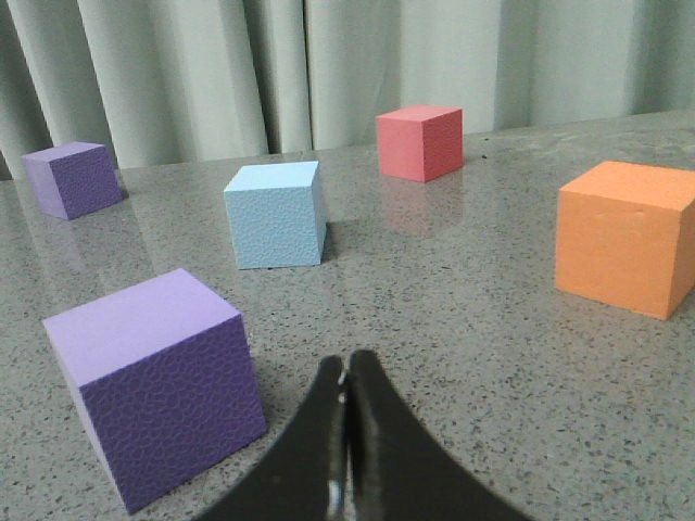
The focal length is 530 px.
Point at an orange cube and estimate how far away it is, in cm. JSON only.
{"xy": [623, 236], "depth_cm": 27.3}
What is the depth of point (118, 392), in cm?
18.6
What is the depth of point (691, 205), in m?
0.26
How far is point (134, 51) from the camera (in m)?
0.66
